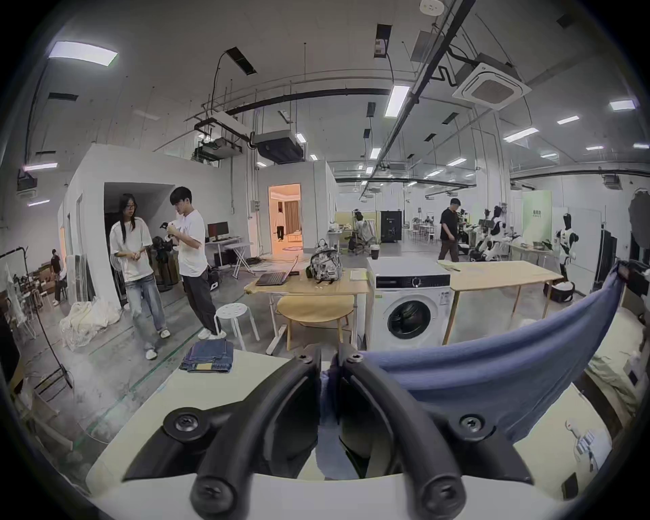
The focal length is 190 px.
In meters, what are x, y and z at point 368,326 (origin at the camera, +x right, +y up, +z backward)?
(0.353, -0.541, -1.504)

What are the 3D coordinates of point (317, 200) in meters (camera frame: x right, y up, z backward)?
(-0.267, 1.930, -6.056)

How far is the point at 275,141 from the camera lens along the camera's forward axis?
432.5 centimetres

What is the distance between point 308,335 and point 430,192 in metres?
7.84

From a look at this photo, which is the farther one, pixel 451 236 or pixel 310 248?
pixel 310 248

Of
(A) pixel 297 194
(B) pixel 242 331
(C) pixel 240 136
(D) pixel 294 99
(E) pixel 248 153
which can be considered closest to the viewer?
(B) pixel 242 331

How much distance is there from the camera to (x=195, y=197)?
4215 millimetres

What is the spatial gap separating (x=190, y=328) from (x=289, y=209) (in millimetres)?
5462

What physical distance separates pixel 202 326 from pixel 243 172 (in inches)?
191.84

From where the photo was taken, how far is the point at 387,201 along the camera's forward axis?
7.67 m

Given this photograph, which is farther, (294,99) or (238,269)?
(238,269)

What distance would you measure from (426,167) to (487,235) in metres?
5.11

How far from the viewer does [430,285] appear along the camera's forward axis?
4.070ft

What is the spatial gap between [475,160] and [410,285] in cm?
682.2

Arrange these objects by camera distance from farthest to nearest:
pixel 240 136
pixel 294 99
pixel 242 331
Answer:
pixel 240 136 > pixel 294 99 > pixel 242 331

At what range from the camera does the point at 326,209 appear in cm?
610.7

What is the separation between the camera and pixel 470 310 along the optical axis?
234.4 cm

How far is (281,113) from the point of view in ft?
17.82

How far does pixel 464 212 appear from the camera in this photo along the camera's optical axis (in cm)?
522.2

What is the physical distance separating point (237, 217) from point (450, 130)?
9313 mm

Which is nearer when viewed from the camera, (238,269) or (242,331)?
(242,331)

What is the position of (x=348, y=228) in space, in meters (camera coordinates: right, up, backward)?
(0.799, 1.110, -6.641)

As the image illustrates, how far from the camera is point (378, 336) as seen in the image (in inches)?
54.68
